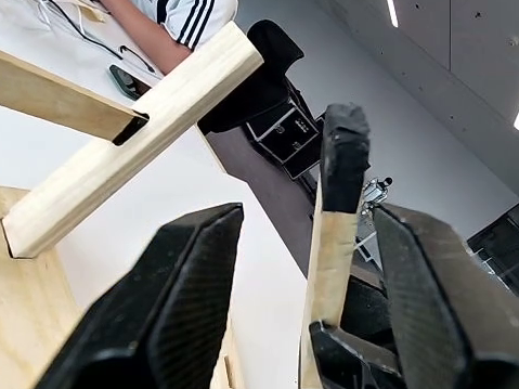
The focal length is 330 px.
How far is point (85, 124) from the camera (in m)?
0.201
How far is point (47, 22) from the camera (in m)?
0.546
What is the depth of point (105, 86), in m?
0.565
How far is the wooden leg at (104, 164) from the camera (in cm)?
22.6
